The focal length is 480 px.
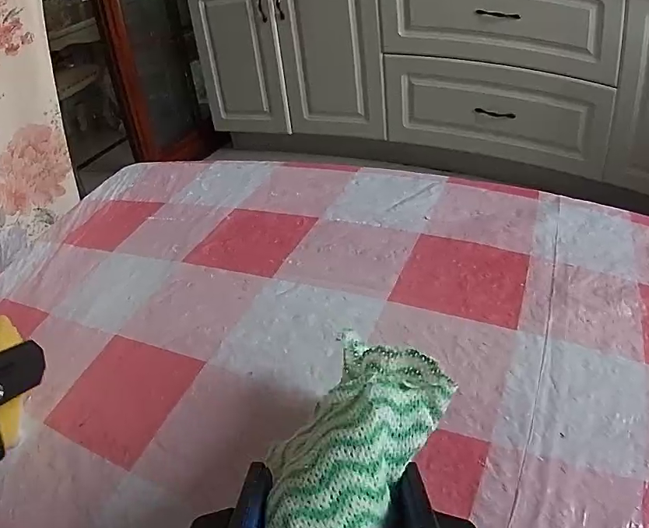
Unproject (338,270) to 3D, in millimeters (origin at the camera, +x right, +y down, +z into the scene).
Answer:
(6, 3, 228)

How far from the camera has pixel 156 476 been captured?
0.486 ft

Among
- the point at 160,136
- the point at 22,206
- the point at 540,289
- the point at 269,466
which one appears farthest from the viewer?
the point at 160,136

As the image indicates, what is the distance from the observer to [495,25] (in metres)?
1.25

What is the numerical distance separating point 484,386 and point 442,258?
7.9 cm

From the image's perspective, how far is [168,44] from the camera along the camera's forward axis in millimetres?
1882

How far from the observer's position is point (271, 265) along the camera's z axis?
23.8 centimetres

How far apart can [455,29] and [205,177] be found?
4.189 ft

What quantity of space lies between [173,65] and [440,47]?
1.17 meters

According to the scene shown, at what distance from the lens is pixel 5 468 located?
15.5 cm

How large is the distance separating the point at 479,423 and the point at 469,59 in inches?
56.78

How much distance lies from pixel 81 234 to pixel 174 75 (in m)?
1.92

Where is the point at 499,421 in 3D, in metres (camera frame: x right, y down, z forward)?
(0.061, 0.052, 0.151)

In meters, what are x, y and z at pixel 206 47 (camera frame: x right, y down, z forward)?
(-0.456, -0.877, 1.734)

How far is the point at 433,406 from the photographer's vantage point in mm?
115

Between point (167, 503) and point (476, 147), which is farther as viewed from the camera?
point (476, 147)

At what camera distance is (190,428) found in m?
0.16

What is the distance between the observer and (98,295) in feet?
0.79

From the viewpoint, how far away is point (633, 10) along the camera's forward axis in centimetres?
100.7

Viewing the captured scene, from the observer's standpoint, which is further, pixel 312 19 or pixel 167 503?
pixel 312 19

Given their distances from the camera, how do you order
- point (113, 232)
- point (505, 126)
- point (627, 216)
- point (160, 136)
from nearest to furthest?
point (627, 216), point (113, 232), point (505, 126), point (160, 136)

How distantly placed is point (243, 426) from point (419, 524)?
0.09 m

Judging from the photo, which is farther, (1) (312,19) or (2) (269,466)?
(1) (312,19)
